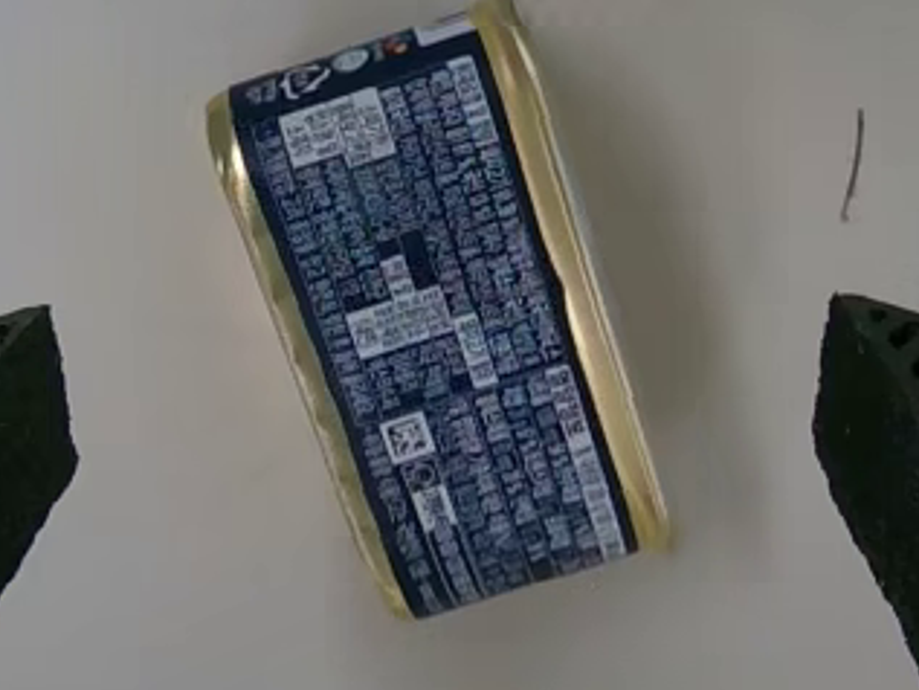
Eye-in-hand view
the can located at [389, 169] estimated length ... 91 mm
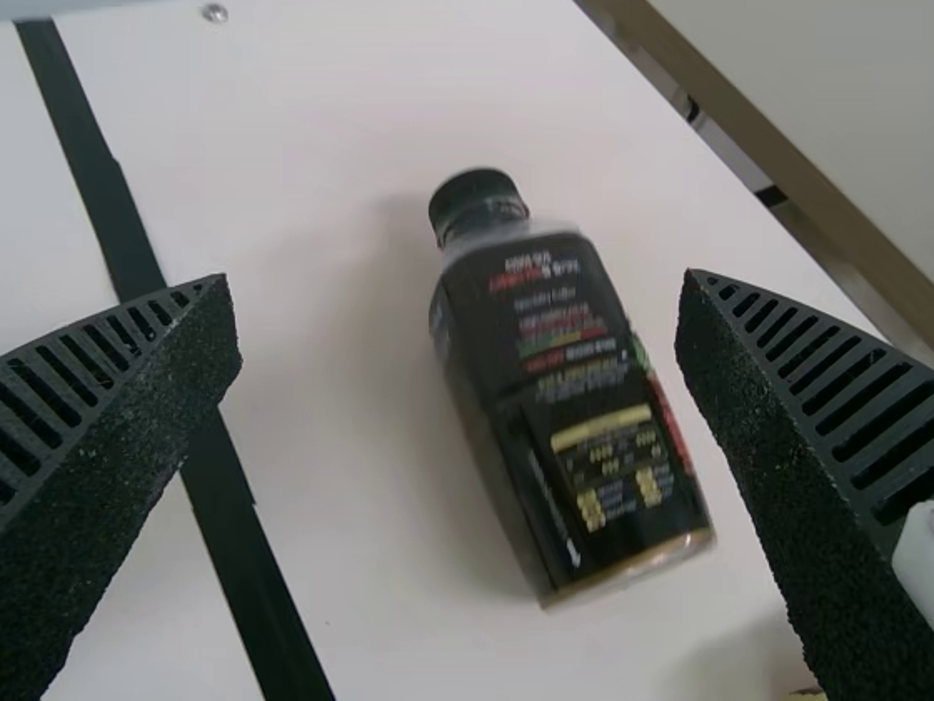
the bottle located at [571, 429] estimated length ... 158 mm
